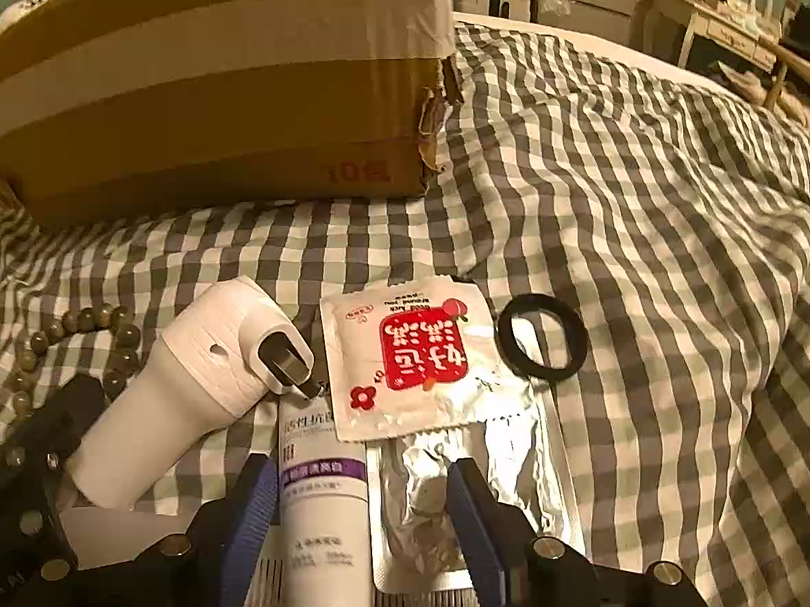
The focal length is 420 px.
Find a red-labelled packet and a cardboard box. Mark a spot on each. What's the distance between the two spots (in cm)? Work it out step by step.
Red-labelled packet: pixel (414, 358), depth ≈ 14.9 cm
Cardboard box: pixel (314, 105), depth ≈ 14.5 cm
Offset in the image plane ≈ 10.7 cm
Depth offset = 14.9 - 14.5 = 0.4 cm
Total distance = √(offset in the image plane² + depth offset²) = √(10.7² + 0.4²) = 10.7 cm
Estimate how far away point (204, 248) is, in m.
0.193
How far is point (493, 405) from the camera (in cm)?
14.1
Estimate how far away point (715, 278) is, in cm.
16.0
